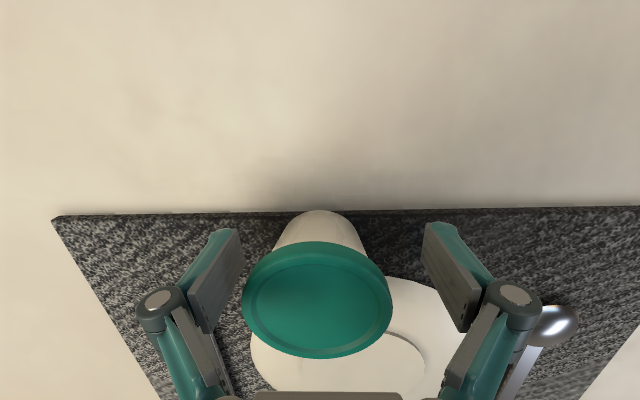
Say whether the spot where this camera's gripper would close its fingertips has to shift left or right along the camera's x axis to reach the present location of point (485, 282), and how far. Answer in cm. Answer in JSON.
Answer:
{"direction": "right", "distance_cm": 5.4}

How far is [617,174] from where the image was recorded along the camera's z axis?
145 millimetres

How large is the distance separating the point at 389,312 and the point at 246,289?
65 millimetres

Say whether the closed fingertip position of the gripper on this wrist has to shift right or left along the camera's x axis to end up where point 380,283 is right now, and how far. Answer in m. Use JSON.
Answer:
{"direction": "right", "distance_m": 0.020}

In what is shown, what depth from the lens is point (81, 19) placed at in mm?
120

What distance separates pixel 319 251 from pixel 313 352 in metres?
0.065

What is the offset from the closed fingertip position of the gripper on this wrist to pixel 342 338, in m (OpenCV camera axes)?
(0.006, 0.046, -0.009)

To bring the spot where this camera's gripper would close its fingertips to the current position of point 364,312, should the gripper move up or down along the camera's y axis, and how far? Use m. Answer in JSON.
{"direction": "down", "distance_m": 0.029}

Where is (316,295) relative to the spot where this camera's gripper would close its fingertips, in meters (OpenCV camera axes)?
(-0.007, 0.020, -0.022)

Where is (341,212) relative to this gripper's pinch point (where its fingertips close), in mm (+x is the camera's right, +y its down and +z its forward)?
(8, -15, 24)

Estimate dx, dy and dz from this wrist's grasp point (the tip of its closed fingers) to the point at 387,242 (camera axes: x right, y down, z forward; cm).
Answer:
(3.8, 0.4, 2.8)

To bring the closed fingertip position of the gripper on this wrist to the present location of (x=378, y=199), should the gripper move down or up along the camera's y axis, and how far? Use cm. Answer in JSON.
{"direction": "up", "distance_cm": 2.4}

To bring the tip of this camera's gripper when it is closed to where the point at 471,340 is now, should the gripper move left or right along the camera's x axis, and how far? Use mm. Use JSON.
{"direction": "right", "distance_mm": 37}

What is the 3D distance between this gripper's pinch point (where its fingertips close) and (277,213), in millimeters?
45

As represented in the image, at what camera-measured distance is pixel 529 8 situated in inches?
4.40

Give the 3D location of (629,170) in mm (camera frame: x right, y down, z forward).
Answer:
(178, -17, 143)

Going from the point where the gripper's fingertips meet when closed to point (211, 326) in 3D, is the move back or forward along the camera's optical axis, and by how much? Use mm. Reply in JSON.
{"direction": "back", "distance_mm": 32}

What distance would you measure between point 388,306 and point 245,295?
6.4 cm

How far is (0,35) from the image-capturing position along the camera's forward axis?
4.89 inches

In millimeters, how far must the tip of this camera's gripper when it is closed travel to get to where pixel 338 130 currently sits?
63
